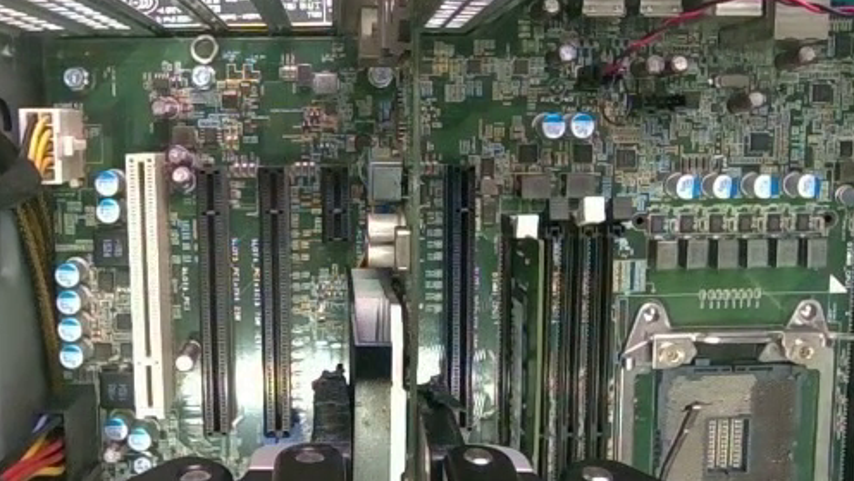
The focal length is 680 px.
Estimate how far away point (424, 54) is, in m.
0.224
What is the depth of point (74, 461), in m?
0.213
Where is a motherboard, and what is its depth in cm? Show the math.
Position in the image: (620, 252)
Opposite edges: (56, 256), (853, 285)
Size in the image = sqrt((853 - 56)^2 + (285 - 256)^2) = 798 px
Real size: about 27.3 cm
Distance from the camera = focal length * real size / size in the image = 680 * 27.3 / 798 = 23.3 cm
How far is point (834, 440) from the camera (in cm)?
23.6
